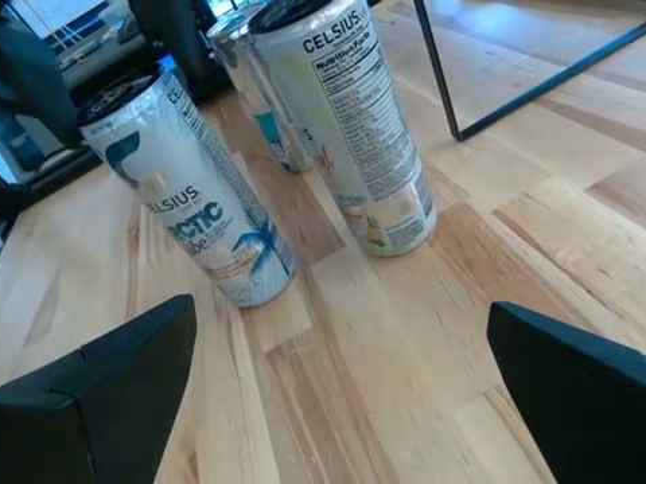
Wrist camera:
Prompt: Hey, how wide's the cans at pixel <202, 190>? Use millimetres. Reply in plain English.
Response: The breadth of the cans at pixel <202, 190> is about 54mm.

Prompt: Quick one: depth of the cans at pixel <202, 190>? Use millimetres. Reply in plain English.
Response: The z-distance from the camera to the cans at pixel <202, 190> is 242mm.

